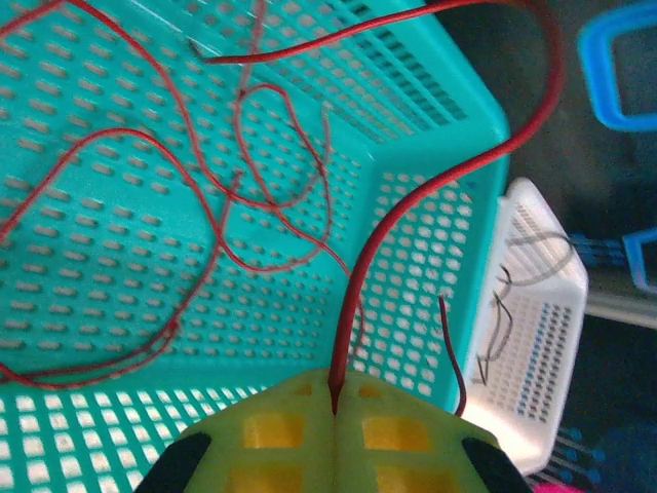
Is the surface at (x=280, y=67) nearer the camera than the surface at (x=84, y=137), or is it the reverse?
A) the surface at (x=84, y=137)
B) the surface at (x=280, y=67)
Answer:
A
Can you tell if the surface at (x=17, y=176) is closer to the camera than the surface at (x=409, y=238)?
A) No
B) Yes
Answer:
B
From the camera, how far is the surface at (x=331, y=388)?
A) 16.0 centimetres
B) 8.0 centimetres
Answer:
B
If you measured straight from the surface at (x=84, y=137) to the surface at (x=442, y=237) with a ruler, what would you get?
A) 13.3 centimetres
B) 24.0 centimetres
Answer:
B
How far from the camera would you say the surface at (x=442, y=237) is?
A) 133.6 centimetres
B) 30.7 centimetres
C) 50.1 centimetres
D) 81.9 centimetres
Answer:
B
